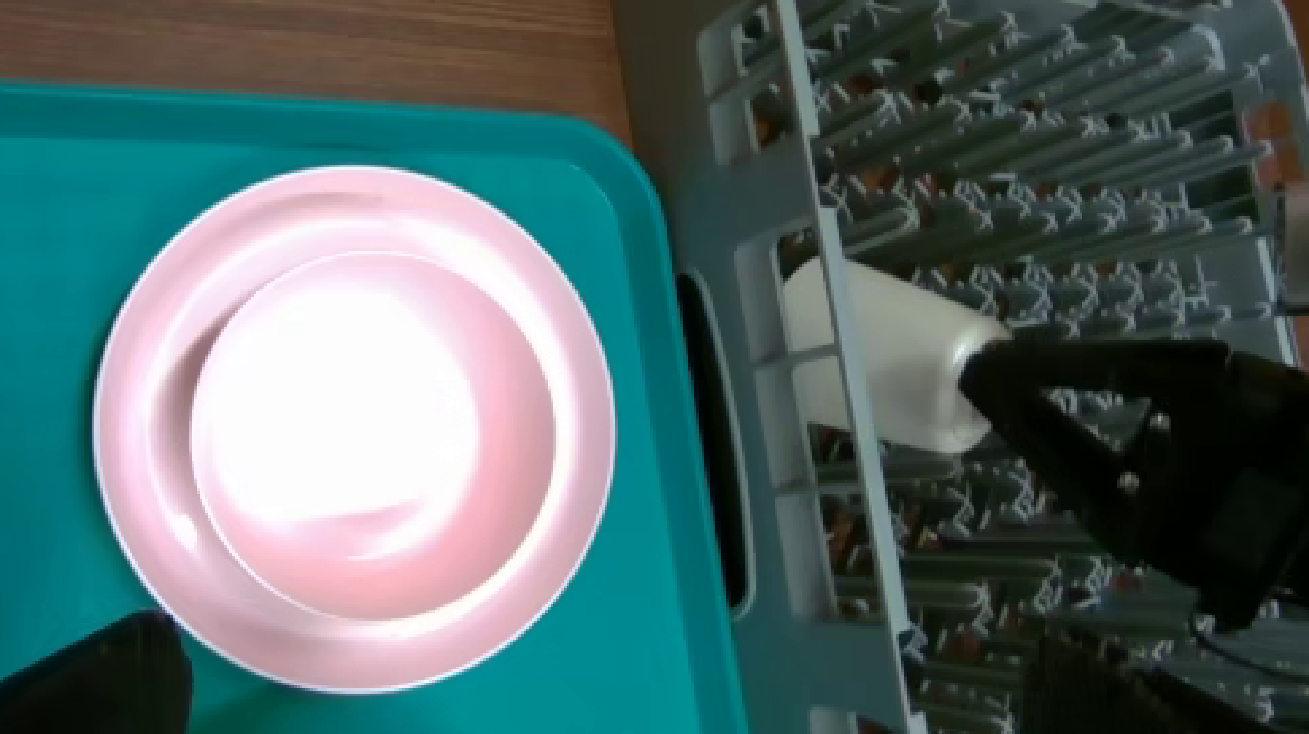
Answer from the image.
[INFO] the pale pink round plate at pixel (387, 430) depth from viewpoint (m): 0.324
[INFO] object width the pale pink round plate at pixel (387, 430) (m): 0.183
